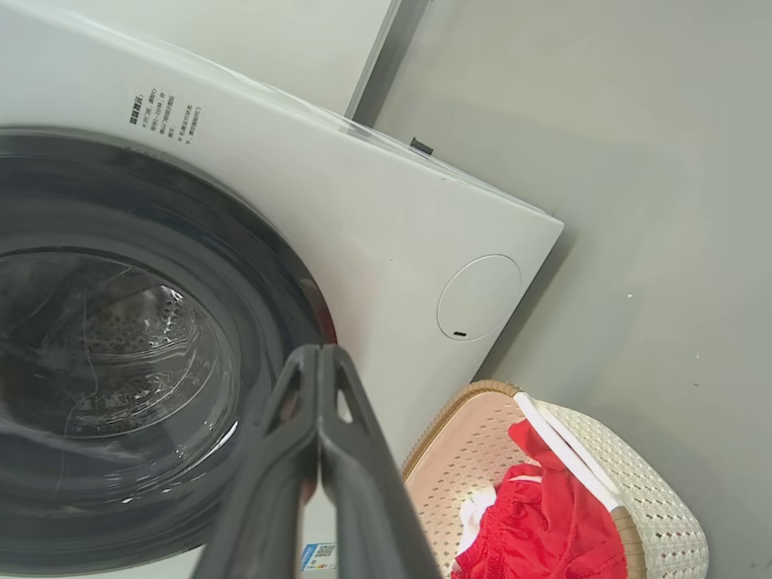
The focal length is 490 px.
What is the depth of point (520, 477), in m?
0.504
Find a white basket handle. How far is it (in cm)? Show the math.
Position in the image: (583, 466)
Opposite edges: (519, 392), (617, 506)
Size in pixels = √((617 − 519)² + (506 − 392)²) = 150 px
True size ≈ 10.9 cm
Depth = focal length × true size / size in pixels = 490 × 10.9 / 150 = 35.6 cm
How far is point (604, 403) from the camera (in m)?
0.501
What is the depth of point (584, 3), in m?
0.624
